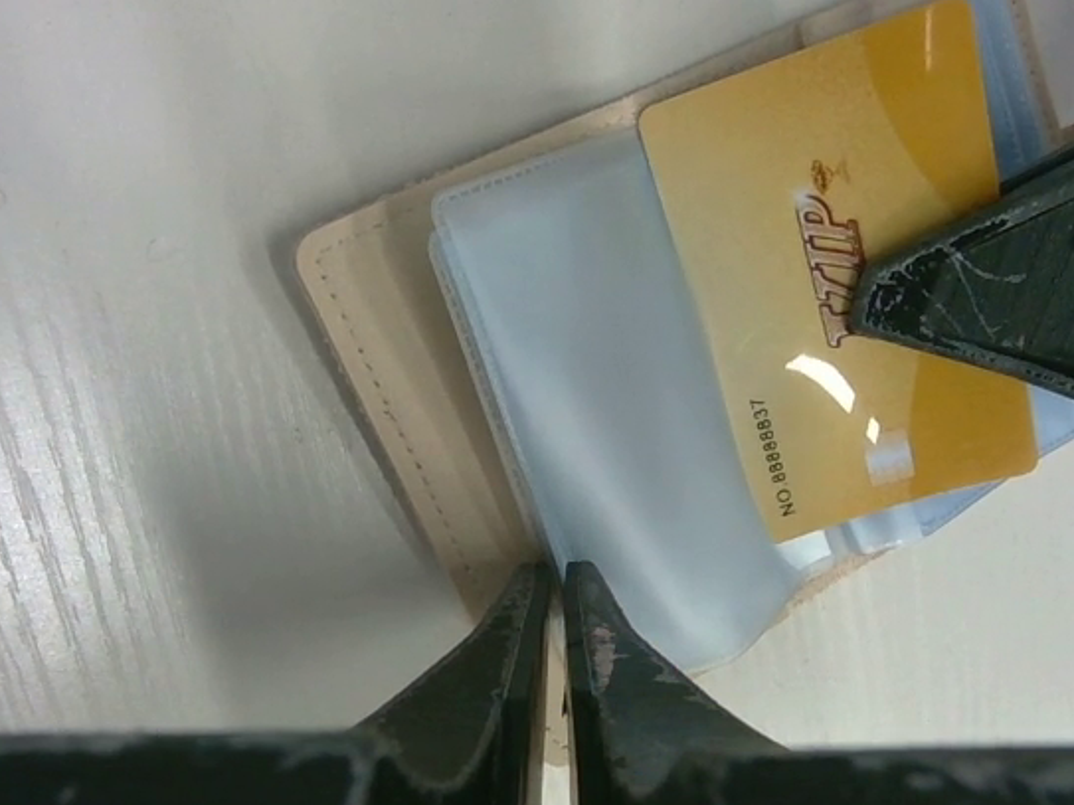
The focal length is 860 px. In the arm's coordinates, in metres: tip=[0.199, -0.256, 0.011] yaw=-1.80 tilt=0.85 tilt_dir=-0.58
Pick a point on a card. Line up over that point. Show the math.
Card: pixel (821, 155)
Spot straight below the gripper: (545, 574)
Gap right in the picture ≈ 0.039 m
Gap up in the picture ≈ 0.071 m
Picture right, in the arm's axes = (cos(yaw), sin(yaw)) = (cos(-1.80), sin(-1.80)) = (-0.227, -0.974)
Picture up, in the arm's axes = (-sin(yaw), cos(yaw)) = (0.974, -0.227)
Move = gap right * picture right + gap up * picture up = 0.039 * (-0.227, -0.974) + 0.071 * (0.974, -0.227) = (0.060, -0.054) m
Target = tip + move = (0.199, -0.256) + (0.060, -0.054) = (0.259, -0.310) m
Length of the move = sqrt(0.060^2 + (-0.054)^2) = 0.081 m
Already lined up (within 0.02 m)? 0.081 >= 0.02, so no
